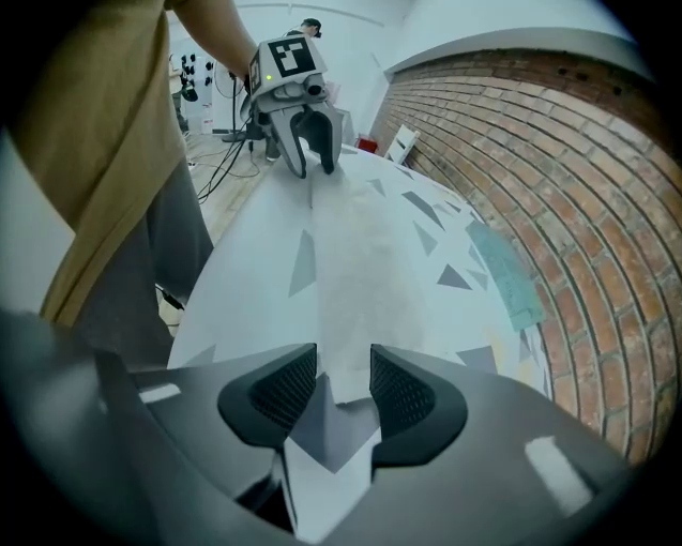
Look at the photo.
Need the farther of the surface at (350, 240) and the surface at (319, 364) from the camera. surface at (350, 240)
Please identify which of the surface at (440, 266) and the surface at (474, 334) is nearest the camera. surface at (474, 334)
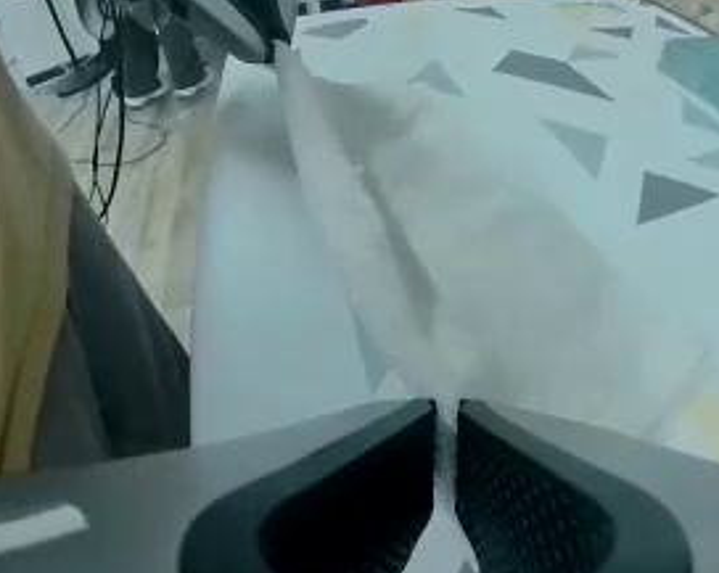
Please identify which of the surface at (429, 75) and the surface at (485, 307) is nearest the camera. surface at (485, 307)
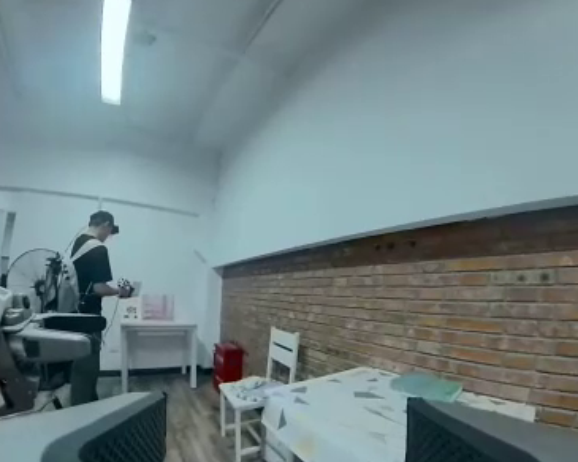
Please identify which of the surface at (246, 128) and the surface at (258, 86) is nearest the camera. surface at (258, 86)
